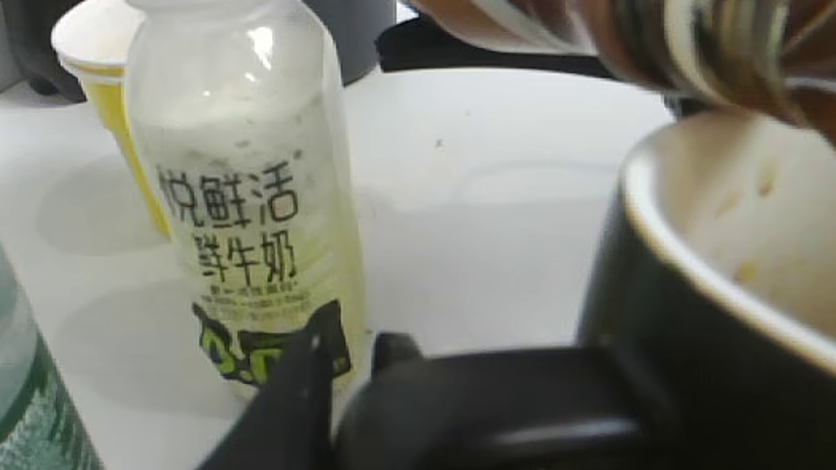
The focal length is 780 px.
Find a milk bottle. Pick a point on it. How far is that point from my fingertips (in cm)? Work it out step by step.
Where the fingertips would meet: pixel (351, 409), depth ≈ 12.0 cm
Milk bottle: pixel (241, 141), depth ≈ 17.9 cm
Forward = object depth − fingertip depth = 17.9 − 12.0 = 5.9 cm
Right of the fingertips ≈ -2.4 cm
Down from the fingertips ≈ -4.4 cm
Distance = √(forward² + right² + down²) = √(5.9² + (-2.4)² + (-4.4)²) = 7.7 cm
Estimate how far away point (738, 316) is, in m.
0.064
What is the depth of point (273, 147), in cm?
18.2
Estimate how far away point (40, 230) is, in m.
0.324
